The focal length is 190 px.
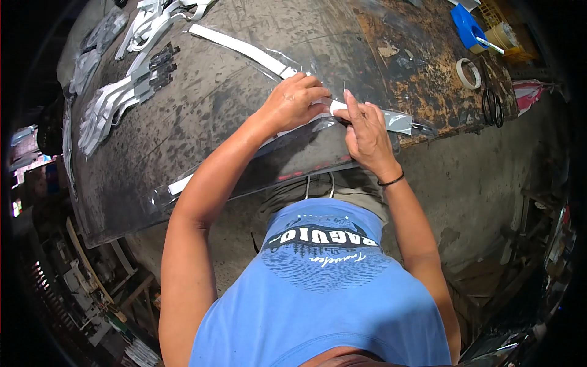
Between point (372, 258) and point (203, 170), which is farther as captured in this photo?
point (203, 170)

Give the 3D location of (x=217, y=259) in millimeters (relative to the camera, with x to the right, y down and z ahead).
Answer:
(-661, 614, 1410)

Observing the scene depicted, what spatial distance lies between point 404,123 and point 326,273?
12.61 inches

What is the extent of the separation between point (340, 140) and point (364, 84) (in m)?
0.132

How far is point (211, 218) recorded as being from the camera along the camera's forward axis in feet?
0.941

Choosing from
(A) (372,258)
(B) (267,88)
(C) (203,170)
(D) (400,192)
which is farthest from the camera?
(B) (267,88)

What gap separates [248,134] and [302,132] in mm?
121

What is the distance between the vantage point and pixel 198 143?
39.8 cm

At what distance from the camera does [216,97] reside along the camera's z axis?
36.7cm

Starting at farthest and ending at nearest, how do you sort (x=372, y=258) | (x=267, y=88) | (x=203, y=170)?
(x=267, y=88) > (x=203, y=170) > (x=372, y=258)

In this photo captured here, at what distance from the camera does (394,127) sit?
32.8 centimetres

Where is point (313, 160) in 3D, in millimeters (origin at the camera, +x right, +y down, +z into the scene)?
(36, -52, 373)

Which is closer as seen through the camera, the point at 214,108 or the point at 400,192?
the point at 400,192

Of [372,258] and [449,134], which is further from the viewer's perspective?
[449,134]

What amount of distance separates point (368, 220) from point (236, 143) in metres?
0.368

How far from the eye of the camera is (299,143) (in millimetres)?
371

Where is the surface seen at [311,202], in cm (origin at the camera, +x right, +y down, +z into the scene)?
(3.9, 3.8, 46.4)

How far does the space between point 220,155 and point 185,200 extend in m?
0.093

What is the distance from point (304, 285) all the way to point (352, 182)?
36.5 cm

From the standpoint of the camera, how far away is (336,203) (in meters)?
0.461

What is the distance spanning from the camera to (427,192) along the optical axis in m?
1.101

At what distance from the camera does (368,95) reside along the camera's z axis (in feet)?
1.086

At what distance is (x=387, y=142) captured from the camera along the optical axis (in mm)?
318
